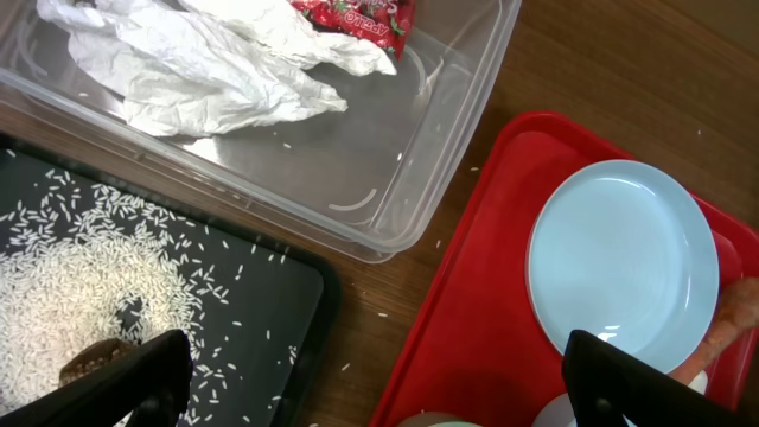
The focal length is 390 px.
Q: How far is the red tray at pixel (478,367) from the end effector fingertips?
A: 0.25 m
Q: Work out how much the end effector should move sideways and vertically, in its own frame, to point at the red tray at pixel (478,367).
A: 0.08 m right, 0.17 m down
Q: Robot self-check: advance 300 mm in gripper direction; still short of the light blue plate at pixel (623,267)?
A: no
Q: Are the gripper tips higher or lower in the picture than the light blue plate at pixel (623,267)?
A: lower
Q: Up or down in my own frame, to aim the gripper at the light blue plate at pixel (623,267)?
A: down
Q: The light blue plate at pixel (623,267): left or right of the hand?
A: right
